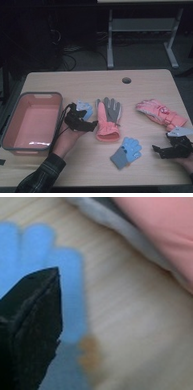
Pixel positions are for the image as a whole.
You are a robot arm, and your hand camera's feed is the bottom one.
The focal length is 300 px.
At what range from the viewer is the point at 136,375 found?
156mm

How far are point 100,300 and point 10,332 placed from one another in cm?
10.8

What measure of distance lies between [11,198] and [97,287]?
0.097 metres

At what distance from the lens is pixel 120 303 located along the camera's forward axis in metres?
0.173

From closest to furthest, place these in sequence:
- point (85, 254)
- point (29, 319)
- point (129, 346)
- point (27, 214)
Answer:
point (29, 319) → point (129, 346) → point (85, 254) → point (27, 214)

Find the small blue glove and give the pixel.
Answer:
(13, 279)

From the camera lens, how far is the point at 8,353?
0.233 feet

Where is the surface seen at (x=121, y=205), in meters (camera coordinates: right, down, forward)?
(0.013, -0.045, 0.152)

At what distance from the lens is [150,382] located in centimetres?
15.3

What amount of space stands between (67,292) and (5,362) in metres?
0.102

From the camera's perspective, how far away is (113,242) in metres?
0.191

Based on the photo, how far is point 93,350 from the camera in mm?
164

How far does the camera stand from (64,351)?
0.153 metres

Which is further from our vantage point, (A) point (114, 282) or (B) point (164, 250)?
(A) point (114, 282)

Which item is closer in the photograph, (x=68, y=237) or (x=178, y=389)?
(x=178, y=389)

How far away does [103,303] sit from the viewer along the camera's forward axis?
0.175m

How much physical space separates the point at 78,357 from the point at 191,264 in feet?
0.230

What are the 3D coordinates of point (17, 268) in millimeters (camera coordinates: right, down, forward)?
(-46, -15, 184)
